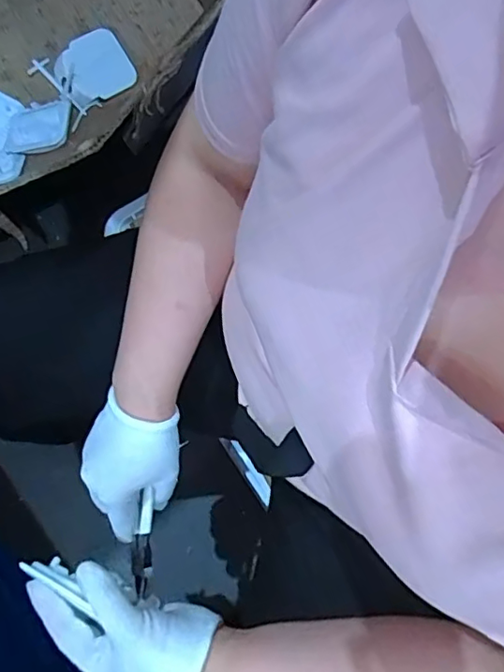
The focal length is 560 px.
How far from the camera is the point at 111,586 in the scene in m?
0.414

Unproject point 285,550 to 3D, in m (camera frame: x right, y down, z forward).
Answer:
(0.046, 0.313, 0.883)

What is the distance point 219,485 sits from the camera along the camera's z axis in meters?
0.892

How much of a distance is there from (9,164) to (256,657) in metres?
0.624

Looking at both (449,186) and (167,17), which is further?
(167,17)

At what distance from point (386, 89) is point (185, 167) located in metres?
0.213

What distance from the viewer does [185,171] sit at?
1.282 ft

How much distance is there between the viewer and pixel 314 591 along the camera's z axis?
864mm

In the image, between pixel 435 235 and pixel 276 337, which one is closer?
pixel 435 235

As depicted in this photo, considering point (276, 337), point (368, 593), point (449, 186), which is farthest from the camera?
point (368, 593)

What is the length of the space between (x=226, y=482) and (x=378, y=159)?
29.24 inches

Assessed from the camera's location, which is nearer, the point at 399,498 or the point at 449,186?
the point at 449,186

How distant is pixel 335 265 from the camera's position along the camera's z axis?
25.8cm

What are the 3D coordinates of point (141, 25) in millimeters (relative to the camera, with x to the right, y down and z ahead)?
(-160, -451, 755)

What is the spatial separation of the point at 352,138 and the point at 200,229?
0.655 feet

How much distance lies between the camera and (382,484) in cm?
27.9

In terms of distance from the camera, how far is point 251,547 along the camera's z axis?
879 millimetres

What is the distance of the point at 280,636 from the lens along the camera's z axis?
428 mm

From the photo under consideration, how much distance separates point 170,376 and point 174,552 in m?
0.488

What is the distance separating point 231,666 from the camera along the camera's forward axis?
1.357ft

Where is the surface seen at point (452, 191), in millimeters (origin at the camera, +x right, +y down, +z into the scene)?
(73, -54, 207)

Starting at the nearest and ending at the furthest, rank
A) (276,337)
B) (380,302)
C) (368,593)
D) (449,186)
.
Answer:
(449,186), (380,302), (276,337), (368,593)
